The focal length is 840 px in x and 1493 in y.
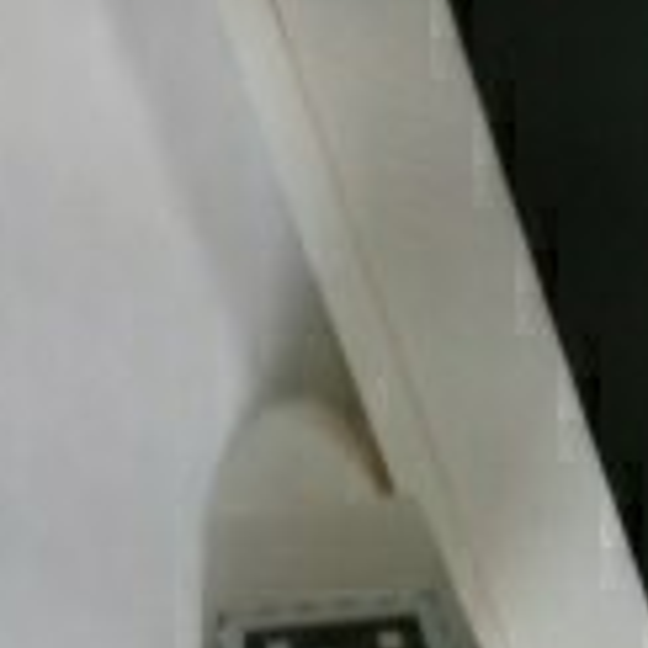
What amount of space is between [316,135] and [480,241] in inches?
0.97

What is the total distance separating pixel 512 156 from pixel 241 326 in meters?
0.050

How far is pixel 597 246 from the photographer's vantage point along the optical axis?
150 millimetres

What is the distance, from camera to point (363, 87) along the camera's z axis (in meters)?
0.116

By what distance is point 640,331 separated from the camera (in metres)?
0.153

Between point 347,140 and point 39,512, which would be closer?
point 347,140

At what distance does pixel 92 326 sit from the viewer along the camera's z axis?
140mm

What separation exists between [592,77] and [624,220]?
0.051ft

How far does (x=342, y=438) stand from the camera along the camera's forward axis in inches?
5.50

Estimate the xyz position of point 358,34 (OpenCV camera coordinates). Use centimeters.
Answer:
(0.5, -2.2, 11.5)

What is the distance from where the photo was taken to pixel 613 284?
0.151m

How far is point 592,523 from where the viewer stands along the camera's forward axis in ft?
0.410

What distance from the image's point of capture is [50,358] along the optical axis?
5.48 inches

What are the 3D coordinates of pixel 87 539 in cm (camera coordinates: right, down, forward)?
(-4.1, 2.1, 14.2)

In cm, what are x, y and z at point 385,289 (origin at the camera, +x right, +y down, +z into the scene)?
(0.9, -0.3, 11.9)

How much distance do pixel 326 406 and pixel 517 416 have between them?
0.035 metres

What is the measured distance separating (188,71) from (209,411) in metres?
0.032

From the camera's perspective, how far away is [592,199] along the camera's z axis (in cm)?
14.9

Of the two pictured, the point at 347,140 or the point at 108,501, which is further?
the point at 108,501

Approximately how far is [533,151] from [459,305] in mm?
36

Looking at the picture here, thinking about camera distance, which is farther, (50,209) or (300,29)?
(50,209)
